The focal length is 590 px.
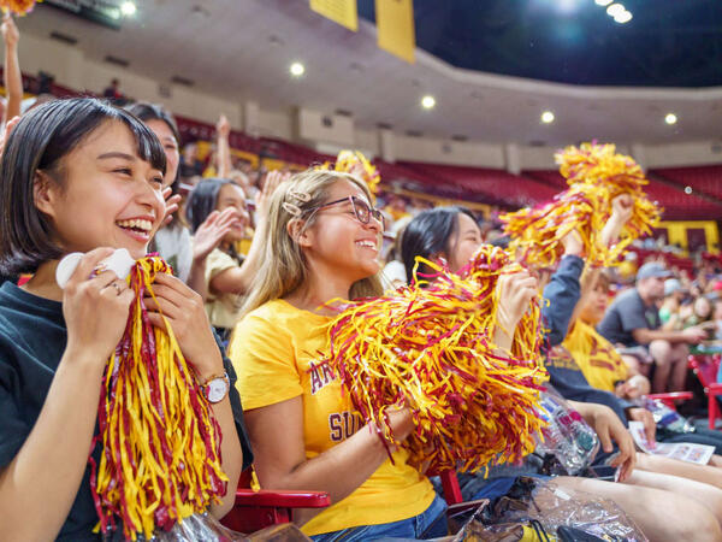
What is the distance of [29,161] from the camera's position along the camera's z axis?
94 centimetres

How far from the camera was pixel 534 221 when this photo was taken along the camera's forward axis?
83.4 inches

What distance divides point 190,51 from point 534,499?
33.1ft

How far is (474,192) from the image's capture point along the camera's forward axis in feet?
49.9

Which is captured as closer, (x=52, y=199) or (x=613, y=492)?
(x=52, y=199)

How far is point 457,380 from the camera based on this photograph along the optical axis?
1.18 meters

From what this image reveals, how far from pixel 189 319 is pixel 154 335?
0.19ft

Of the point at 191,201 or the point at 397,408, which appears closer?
the point at 397,408

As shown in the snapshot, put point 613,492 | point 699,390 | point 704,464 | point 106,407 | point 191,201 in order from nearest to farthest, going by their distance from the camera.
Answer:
point 106,407 → point 613,492 → point 704,464 → point 191,201 → point 699,390

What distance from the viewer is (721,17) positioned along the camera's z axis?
3.48m

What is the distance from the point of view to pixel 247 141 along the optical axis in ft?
36.3

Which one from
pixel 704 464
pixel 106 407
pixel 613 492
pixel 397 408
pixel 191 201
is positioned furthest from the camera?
pixel 191 201

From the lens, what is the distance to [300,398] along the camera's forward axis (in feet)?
4.22

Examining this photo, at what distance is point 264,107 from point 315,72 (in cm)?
204

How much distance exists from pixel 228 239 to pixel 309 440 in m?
1.30

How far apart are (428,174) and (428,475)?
1418 cm

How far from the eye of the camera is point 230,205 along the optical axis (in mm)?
2502

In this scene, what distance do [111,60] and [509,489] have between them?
35.2ft

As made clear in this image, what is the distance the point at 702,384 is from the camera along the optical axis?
178 inches

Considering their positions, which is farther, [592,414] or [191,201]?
[191,201]

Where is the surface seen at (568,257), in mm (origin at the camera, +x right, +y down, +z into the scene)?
(725, -48, 2049)

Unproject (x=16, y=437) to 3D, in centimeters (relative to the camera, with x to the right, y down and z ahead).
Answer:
(-46, 22, 78)

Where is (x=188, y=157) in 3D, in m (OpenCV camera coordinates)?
(-2.53, -1.67, 8.61)
